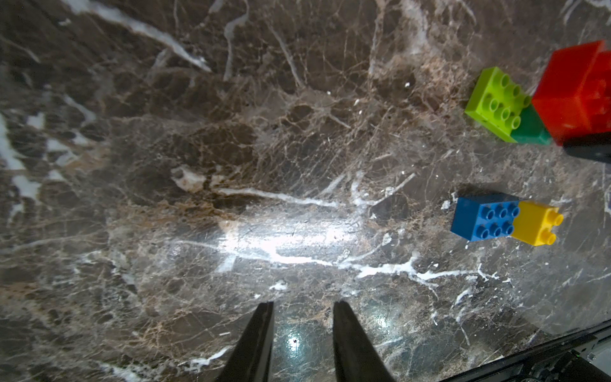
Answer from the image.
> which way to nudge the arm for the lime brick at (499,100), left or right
right
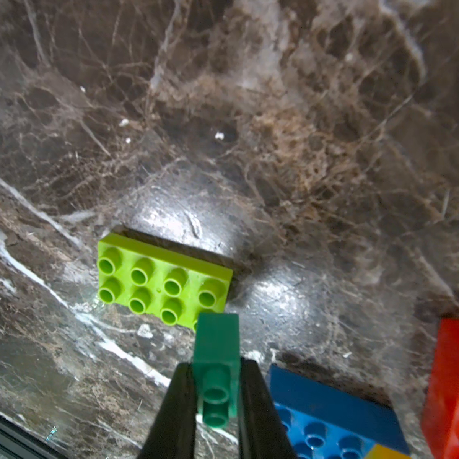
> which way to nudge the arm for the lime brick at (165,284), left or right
left
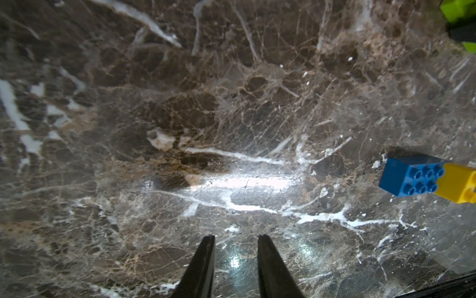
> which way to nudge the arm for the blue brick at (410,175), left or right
right
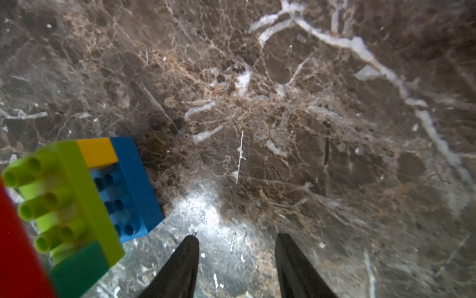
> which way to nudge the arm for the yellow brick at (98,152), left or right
left
